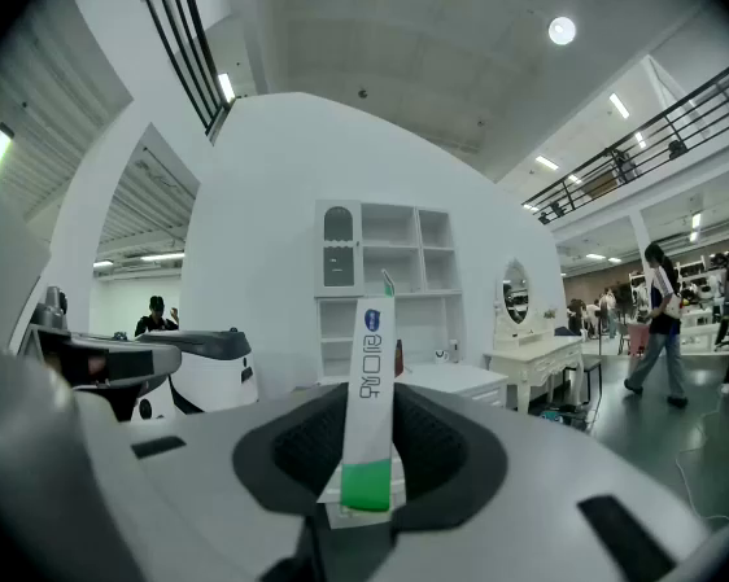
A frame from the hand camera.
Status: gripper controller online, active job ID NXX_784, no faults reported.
What's the distance from my viewpoint to the spot at pixel 493,122?
I'd estimate 3.62 meters.
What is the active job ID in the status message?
NXX_784
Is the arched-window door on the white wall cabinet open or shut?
It is shut.
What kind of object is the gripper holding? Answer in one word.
Box
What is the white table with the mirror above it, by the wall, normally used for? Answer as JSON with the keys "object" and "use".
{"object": "dressing table", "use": "sitting at to do make-up or hair"}
What depth would a depth sensor at the camera report for the box near 370,383?
It's roughly 0.10 meters from the lens.
I'd like to know the distance between the box near 370,383 and the spot at pixel 349,192.
Close to 1.71 meters.
